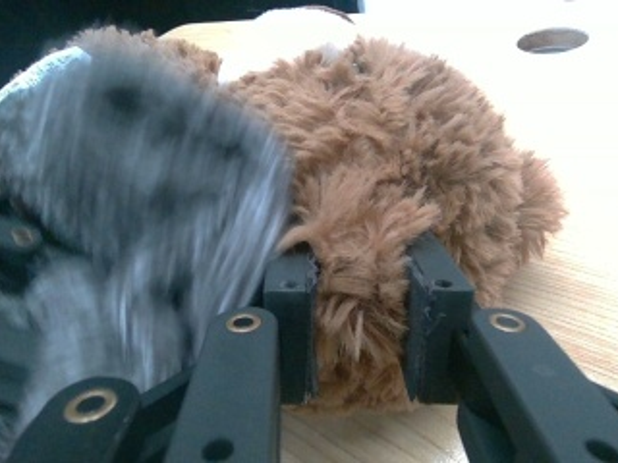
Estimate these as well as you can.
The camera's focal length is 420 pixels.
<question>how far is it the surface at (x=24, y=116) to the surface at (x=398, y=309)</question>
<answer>Around 3.8 inches.</answer>
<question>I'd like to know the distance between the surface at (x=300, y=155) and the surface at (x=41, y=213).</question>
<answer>Roughly 2.4 inches in a straight line.</answer>
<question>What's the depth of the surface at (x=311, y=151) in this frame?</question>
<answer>That's 3.8 inches.</answer>
